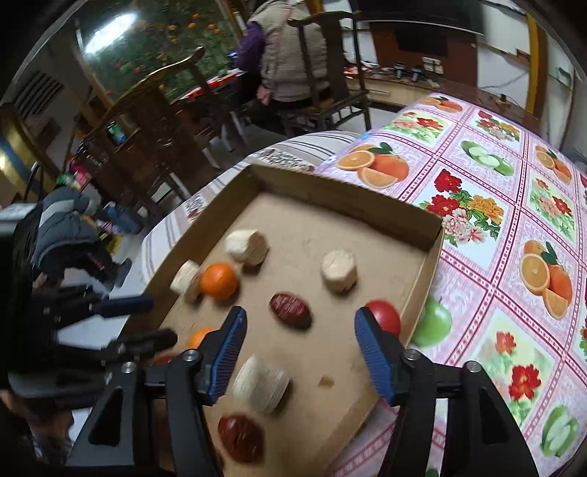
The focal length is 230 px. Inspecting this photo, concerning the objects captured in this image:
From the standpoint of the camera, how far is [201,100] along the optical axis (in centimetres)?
107.7

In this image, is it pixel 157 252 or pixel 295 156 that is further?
pixel 295 156

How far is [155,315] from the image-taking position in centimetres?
19.3

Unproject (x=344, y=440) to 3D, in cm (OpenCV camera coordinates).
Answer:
(2.6, 11.1, 9.7)

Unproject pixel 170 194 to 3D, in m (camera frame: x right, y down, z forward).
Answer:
(-1.265, -0.570, 1.912)

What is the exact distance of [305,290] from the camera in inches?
7.18

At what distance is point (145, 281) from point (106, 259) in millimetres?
1372

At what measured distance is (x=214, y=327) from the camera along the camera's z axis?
0.602ft

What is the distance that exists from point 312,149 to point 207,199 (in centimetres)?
33.7

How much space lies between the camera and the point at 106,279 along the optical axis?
1.288 m

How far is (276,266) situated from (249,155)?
0.649 metres

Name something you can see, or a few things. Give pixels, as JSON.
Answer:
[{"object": "counter", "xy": [514, 206]}]

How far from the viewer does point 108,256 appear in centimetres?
128.6

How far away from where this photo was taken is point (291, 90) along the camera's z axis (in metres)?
0.925

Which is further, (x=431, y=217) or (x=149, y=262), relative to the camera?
(x=149, y=262)

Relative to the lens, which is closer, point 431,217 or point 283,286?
point 431,217

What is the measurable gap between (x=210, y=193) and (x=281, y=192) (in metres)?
0.461

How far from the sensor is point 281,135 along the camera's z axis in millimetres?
1605
